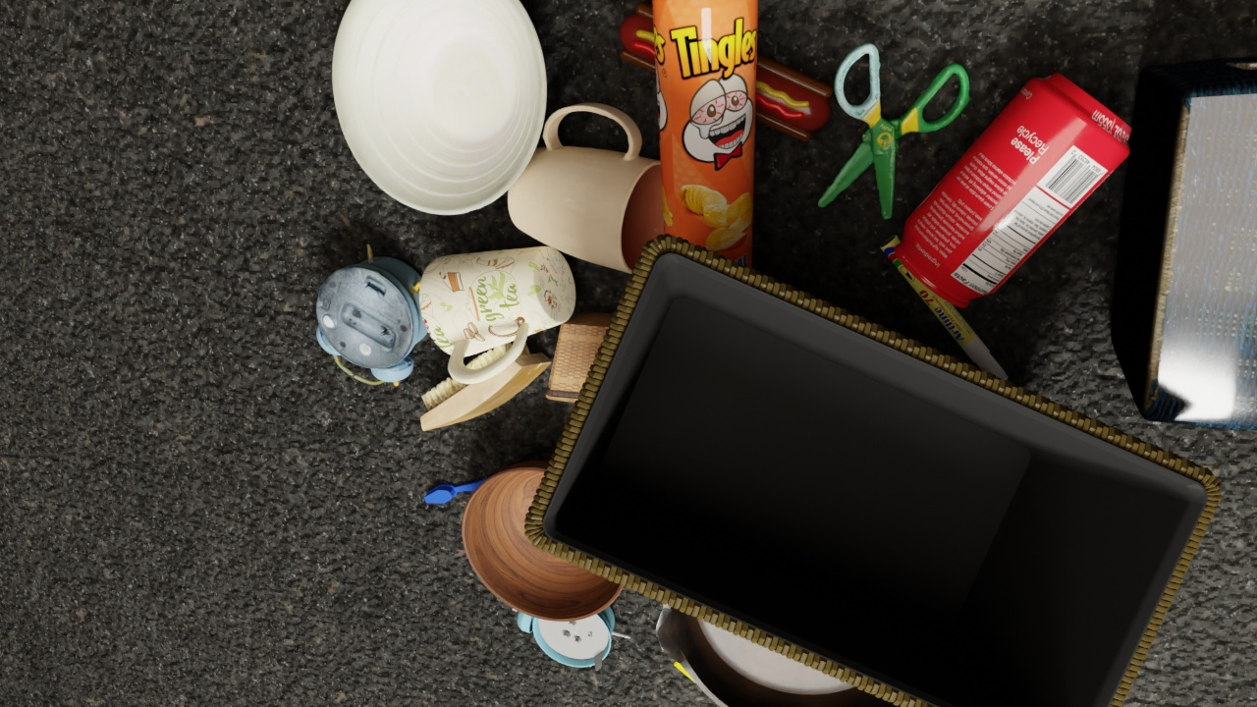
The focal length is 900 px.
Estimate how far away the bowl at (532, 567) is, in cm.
77.4
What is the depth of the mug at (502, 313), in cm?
67.9
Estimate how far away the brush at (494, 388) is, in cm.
75.5
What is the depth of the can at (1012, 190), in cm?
57.4
